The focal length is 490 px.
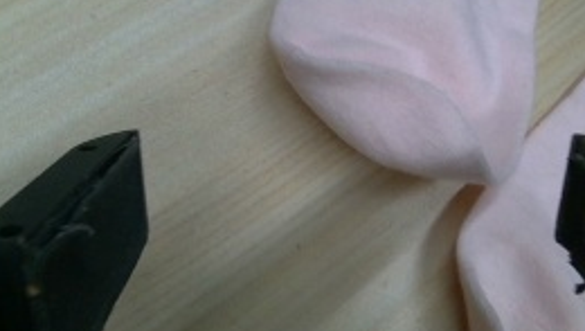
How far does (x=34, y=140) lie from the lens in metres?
0.116

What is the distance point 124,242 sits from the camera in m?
0.089

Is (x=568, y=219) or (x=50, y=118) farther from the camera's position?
(x=50, y=118)

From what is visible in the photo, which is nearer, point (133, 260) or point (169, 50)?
point (133, 260)

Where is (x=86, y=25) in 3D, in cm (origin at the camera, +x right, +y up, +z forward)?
(-5.3, 3.6, 12.4)

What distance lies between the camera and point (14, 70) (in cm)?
11.8

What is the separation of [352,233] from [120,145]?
0.066m

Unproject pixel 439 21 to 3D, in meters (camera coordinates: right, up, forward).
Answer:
(0.044, 0.043, 0.140)

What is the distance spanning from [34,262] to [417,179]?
0.332 feet

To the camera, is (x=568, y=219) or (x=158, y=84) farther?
(x=158, y=84)

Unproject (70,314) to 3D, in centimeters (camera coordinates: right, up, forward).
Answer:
(-3.1, -2.1, 7.2)

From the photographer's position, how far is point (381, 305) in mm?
128

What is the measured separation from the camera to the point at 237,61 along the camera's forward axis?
0.132 meters

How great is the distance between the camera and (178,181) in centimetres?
12.2

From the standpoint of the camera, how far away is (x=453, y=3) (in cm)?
14.1

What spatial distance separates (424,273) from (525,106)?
0.205 feet

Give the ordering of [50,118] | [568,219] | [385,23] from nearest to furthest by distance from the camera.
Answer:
[568,219] < [50,118] < [385,23]

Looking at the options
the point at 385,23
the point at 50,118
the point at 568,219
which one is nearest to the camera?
the point at 568,219

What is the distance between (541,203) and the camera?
139 mm

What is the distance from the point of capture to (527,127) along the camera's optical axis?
0.492ft

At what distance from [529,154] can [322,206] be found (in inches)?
2.66

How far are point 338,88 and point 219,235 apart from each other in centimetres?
4.6

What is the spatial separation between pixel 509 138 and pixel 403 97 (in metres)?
0.053
